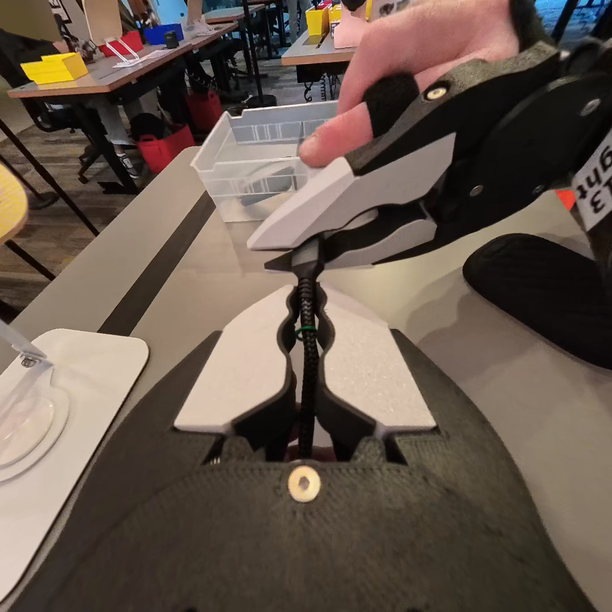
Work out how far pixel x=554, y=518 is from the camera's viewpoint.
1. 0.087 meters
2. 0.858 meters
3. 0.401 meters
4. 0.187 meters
4
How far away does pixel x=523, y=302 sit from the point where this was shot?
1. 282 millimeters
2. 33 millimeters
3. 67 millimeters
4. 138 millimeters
1
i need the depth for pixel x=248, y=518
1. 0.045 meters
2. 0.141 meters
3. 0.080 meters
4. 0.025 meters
1
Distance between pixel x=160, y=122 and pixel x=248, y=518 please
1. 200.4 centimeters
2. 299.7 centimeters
2
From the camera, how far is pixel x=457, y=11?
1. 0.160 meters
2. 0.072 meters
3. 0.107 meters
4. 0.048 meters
3
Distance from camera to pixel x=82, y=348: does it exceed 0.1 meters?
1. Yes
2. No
1
